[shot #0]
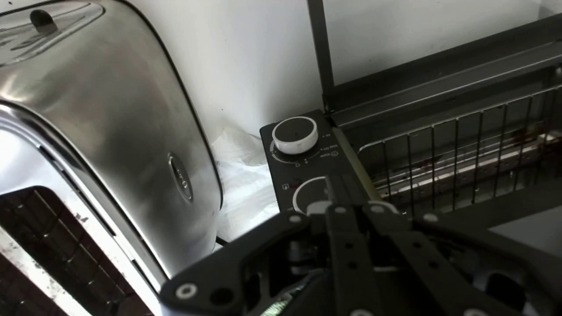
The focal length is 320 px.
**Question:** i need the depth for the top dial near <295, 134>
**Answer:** 29.0cm.

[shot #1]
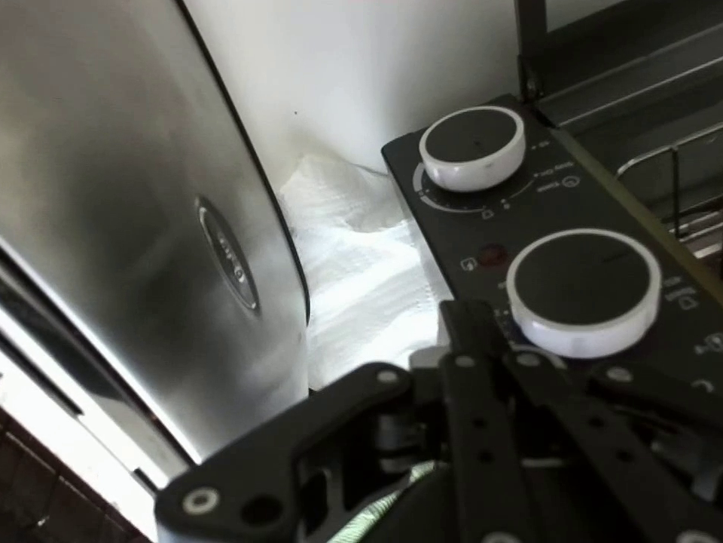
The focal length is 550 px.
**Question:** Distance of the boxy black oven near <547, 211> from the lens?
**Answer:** 20.7cm.

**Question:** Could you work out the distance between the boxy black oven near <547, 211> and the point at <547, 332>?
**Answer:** 6.8cm.

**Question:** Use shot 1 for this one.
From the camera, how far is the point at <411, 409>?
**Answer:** 12.0cm.

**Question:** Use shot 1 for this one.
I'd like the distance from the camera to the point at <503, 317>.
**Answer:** 17.9cm.

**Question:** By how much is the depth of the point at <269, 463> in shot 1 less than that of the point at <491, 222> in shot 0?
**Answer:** 11.8cm.

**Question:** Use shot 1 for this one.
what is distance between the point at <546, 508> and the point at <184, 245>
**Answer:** 11.1cm.

